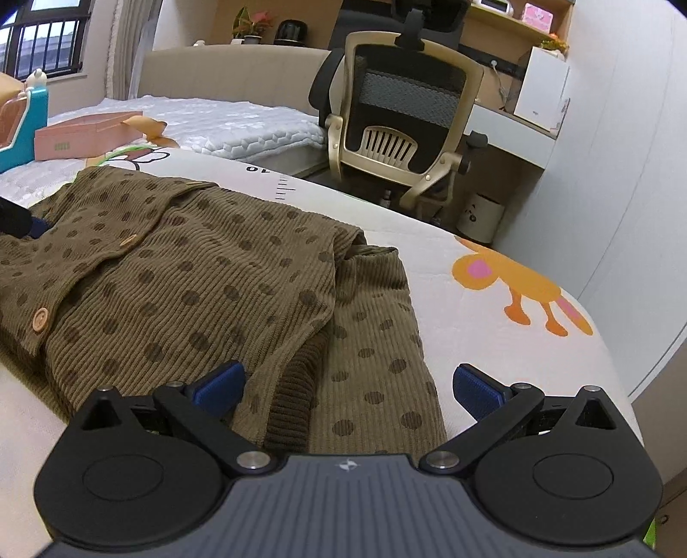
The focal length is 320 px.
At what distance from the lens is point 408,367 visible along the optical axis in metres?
0.159

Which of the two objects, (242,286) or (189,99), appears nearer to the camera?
(242,286)

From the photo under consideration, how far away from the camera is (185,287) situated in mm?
148

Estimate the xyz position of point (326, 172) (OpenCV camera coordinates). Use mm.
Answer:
(-92, -481, 1224)

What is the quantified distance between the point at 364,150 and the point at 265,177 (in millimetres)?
791

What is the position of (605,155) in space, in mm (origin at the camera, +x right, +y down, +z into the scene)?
(779, -416, 672)

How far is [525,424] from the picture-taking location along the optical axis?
0.231ft

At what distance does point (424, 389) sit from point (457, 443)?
9.0cm

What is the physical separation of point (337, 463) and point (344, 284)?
0.159m

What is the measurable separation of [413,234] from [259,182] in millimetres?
180

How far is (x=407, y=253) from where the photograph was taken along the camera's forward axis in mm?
298

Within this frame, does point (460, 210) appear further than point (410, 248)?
Yes

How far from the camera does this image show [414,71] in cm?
82.9

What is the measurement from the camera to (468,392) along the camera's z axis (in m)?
0.110

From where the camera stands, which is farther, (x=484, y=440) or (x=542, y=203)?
(x=542, y=203)

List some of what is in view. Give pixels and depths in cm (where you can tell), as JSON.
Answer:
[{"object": "pink box", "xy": [86, 135]}, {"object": "office chair", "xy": [408, 116], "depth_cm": 95.7}, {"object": "white desk", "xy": [506, 124], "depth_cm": 115.0}]

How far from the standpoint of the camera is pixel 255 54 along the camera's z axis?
1.212 metres

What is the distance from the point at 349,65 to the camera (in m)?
0.901
